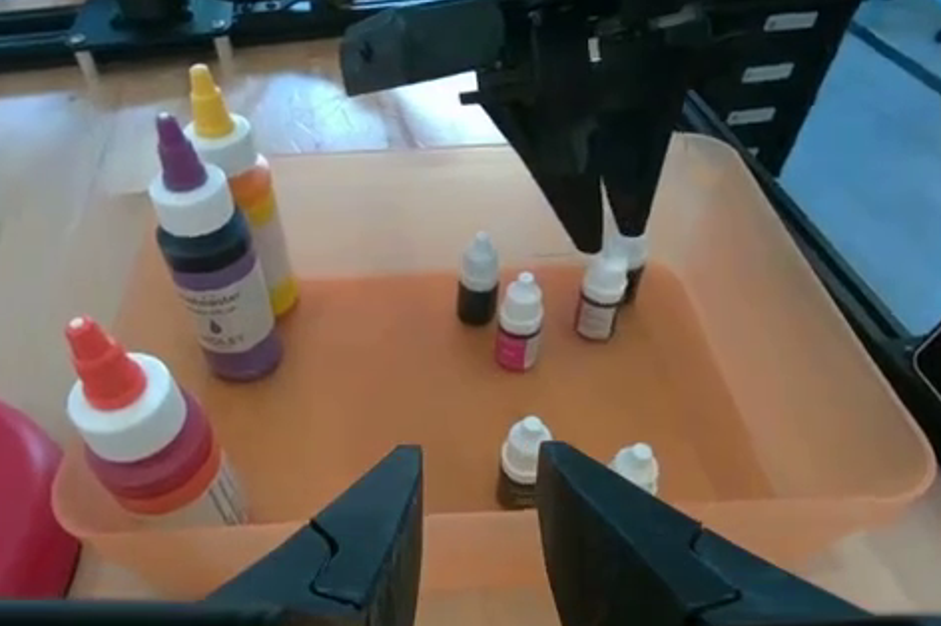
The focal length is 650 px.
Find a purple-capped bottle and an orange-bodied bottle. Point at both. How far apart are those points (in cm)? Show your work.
Purple-capped bottle: pixel (204, 234), depth ~ 23.3 cm
Orange-bodied bottle: pixel (222, 136), depth ~ 25.1 cm
Difference in the image plane ~ 4.2 cm
Depth difference = 25.1 - 23.3 = 1.8 cm
Straight-line distance = sqrt(difference in the image plane**2 + depth difference**2) = sqrt(4.2**2 + 1.8**2) = 4.6 cm
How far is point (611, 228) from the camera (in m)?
0.29
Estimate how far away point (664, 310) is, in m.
0.32
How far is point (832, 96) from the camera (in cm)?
205.4
